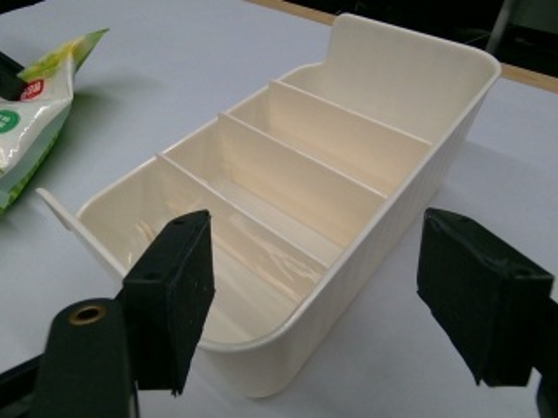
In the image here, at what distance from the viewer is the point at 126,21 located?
48.8cm

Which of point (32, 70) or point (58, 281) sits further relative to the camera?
point (32, 70)

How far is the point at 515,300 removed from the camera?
67mm

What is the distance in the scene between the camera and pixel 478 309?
73mm

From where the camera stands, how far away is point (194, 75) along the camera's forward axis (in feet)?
1.297

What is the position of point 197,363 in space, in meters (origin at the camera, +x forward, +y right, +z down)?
(0.198, -0.042, 0.081)

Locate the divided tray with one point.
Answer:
(438, 164)

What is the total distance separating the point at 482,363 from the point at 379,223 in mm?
82

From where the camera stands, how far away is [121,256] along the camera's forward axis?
0.230 meters

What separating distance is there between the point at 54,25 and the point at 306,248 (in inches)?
18.27

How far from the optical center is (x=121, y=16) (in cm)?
49.9

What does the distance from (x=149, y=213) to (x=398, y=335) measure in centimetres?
16.4

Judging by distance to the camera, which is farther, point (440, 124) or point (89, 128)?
point (89, 128)

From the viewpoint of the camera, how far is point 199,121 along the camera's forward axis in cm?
34.2

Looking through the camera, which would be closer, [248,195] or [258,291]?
[258,291]

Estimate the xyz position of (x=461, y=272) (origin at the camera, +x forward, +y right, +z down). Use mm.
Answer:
(79, 39, 14)

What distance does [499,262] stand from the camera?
7.1cm

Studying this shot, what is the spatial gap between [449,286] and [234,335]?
14.3 cm
